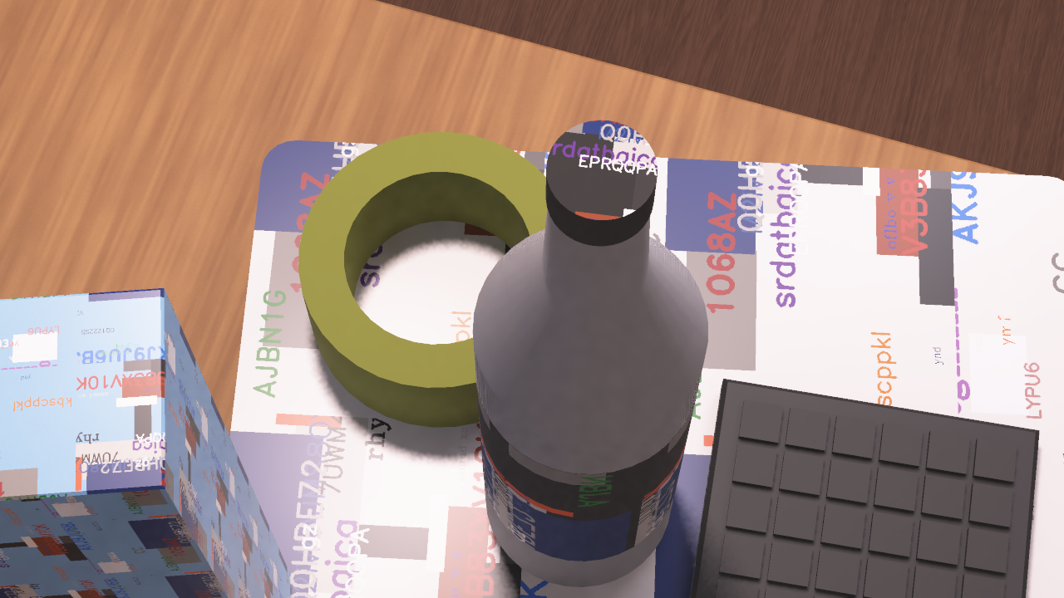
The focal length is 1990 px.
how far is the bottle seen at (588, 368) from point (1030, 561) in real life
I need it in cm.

A string stretched from point (1030, 561) to the bottle seen at (588, 368) would measure 28.3cm.

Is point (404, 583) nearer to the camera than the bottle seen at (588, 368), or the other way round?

For the bottle seen at (588, 368) versus point (404, 583), closer to the camera is the bottle seen at (588, 368).

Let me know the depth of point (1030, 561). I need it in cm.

The camera's distance to point (1030, 561) comes out to 80.3cm.

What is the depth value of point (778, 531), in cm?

The camera sees point (778, 531) at a depth of 79.0cm.

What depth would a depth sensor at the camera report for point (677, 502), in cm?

Point (677, 502) lies at roughly 81.3cm from the camera.

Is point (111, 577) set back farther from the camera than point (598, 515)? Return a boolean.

False

